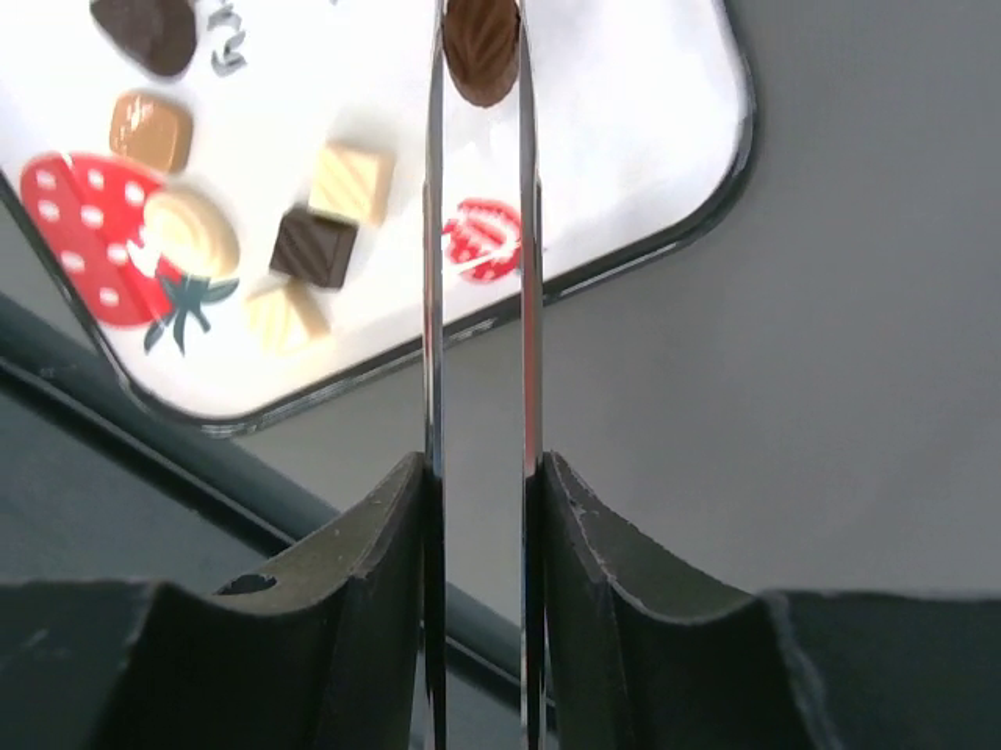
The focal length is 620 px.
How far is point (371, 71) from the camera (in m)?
0.220
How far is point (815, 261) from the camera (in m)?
0.233
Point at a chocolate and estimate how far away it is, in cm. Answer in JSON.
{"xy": [150, 32], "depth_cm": 21.0}
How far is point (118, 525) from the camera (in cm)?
28.1
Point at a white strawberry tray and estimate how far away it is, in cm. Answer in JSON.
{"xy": [642, 78], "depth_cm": 21.4}
